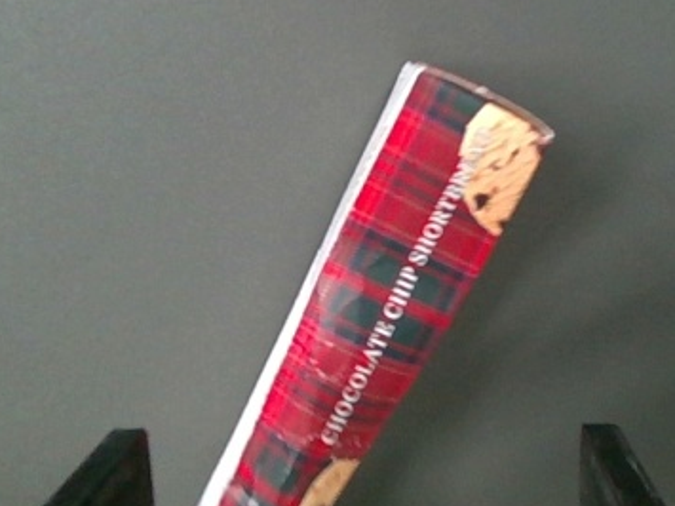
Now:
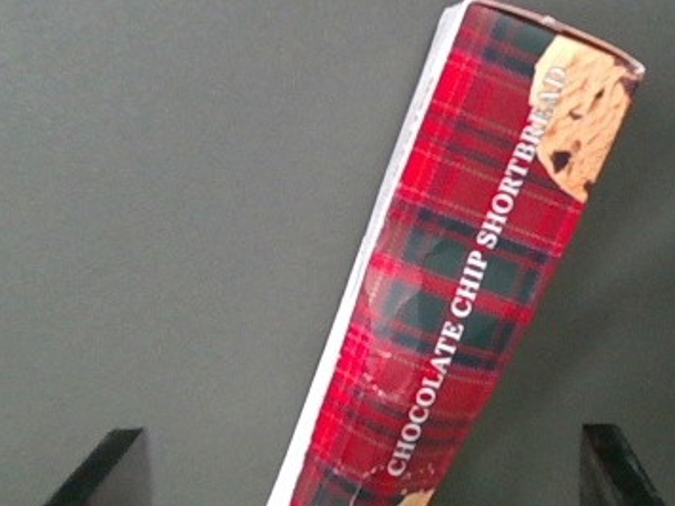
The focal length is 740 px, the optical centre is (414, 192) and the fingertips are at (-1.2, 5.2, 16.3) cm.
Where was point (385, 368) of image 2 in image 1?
[327, 355]
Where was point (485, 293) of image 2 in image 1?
[413, 301]
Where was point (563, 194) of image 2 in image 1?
[481, 228]
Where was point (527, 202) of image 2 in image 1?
[452, 232]
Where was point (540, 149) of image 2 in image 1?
[466, 191]
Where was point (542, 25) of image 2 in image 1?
[476, 94]
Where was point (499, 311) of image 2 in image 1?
[423, 316]
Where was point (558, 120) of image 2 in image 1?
[481, 169]
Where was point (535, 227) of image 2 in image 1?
[457, 252]
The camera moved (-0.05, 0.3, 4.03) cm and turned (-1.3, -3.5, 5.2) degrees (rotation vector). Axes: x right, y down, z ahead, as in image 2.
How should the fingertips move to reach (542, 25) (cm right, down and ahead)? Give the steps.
Match in image 1: (476, 94)
Lens distortion: small
Without the rotation = (476, 94) rotated by (1.3, 3.5, -5.2) degrees = (512, 69)
Disparity in y = 69 − 25 = 44 px
Pixels from centre = 69 − 192 = -123 px
Depth = (focal length × move down − pixels from centre × move ahead) ÷ disparity = (740 × 0.3 − (-123) × 4.03) ÷ 44 = (222 − (-495.69)) ÷ 44 = 717.69 ÷ 44 = 16.3 cm
Right of the camera = (x − centre x) × depth ÷ focal length = (542 − 414) × 16.3 ÷ 740 = 2.8 cm
Down from the camera = (y − centre y) × depth ÷ focal length = (25 − 192) × 16.3 ÷ 740 = -3.7 cm
Offset = (right, down, depth) − fingertips = (2.8, -3.7, 16.3) − (-1.2, 5.2, 16.3) = (4.0, -8.9, 0.0) cm
Between the fingers? no
